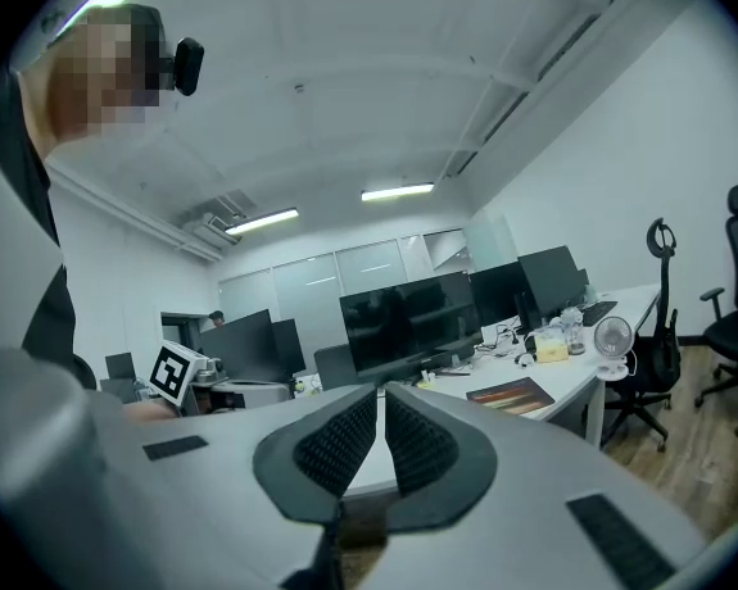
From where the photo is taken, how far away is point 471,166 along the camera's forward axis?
312.9 centimetres

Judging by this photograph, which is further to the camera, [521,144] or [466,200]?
[466,200]

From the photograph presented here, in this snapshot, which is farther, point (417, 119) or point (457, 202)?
point (457, 202)

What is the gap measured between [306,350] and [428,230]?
3108 mm

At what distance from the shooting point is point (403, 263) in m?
3.400

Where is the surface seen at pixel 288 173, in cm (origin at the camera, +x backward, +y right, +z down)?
(-282.8, -138.8, -202.7)

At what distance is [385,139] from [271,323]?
10.499 feet

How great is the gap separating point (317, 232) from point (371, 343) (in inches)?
121.45

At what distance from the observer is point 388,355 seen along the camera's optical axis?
809 mm

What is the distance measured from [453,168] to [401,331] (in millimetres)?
4245

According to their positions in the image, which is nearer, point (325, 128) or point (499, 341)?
point (499, 341)

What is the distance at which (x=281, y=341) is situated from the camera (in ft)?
4.020

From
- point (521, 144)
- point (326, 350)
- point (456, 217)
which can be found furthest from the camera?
point (456, 217)

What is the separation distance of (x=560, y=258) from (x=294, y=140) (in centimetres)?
327.6

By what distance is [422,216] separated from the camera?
3512 mm

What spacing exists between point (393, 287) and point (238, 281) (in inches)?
140.02

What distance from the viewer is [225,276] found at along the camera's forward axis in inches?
129.60

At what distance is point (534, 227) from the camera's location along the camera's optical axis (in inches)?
83.20

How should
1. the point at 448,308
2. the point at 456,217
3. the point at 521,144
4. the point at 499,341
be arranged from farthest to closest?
the point at 456,217
the point at 521,144
the point at 499,341
the point at 448,308

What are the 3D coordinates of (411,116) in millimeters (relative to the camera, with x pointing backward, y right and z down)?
(-2104, 566, -2550)

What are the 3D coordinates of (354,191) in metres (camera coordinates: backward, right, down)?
(-3.505, -0.294, -2.016)

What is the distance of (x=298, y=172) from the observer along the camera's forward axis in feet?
9.396

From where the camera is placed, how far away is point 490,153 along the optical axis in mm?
2522
